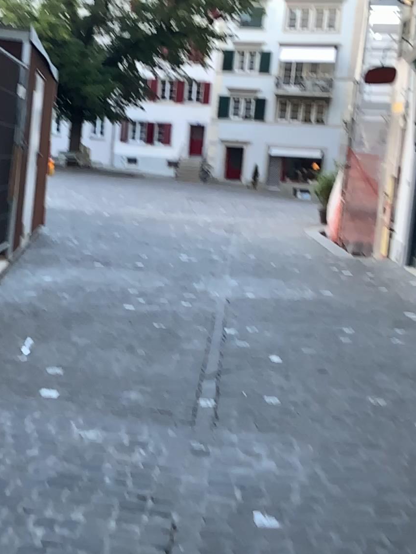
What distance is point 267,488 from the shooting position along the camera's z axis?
3.10m

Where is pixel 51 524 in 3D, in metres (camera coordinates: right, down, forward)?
(-0.54, 0.86, 2.72)

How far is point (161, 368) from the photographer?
4.97m

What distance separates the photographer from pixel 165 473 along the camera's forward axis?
3204mm

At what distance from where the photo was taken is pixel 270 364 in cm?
490

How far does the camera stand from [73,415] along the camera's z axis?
13.3ft

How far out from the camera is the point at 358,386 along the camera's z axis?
14.7 ft

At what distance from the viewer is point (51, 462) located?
329 centimetres

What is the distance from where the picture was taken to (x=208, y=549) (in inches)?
104

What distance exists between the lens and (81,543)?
8.59 feet
